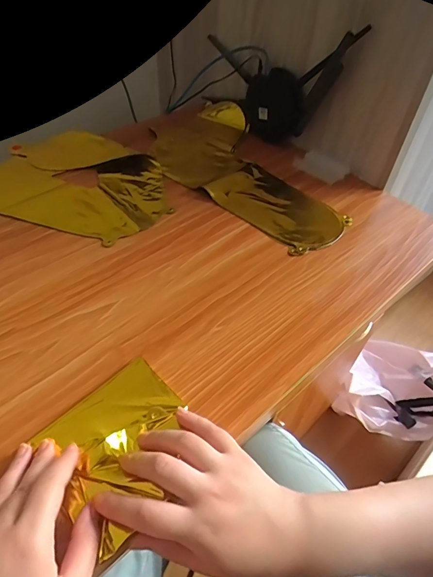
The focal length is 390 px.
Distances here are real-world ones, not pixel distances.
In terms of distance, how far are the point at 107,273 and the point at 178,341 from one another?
0.13 metres

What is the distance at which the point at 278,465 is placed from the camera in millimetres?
507

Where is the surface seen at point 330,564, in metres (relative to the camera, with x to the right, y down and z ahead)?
(0.084, 0.202, 0.285)

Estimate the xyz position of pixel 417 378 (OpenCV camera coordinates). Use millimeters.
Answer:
(517, 232, 1001)

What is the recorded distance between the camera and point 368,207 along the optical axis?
0.59 metres

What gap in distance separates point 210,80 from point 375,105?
325mm

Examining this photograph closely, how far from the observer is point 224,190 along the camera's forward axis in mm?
572

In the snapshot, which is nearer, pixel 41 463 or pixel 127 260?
pixel 41 463

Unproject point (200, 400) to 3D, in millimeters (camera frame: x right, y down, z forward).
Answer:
(-15, 103, 359)

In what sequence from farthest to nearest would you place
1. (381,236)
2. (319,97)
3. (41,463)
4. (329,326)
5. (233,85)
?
1. (233,85)
2. (319,97)
3. (381,236)
4. (329,326)
5. (41,463)

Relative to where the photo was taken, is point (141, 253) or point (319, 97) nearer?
point (141, 253)

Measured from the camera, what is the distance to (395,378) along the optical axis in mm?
1043

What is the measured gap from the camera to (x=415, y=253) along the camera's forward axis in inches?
20.83

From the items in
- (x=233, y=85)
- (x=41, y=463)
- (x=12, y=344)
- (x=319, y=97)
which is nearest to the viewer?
(x=41, y=463)

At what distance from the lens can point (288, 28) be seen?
0.61 meters

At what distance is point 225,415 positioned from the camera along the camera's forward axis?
1.157 feet

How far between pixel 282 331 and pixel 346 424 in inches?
27.13

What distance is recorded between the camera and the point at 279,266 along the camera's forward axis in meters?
0.49

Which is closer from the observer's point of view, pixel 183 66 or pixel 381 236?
pixel 381 236

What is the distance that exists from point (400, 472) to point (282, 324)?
2.516 ft

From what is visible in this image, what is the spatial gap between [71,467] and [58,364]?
112mm

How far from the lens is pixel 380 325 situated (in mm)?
1688

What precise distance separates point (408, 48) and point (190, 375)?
0.50m
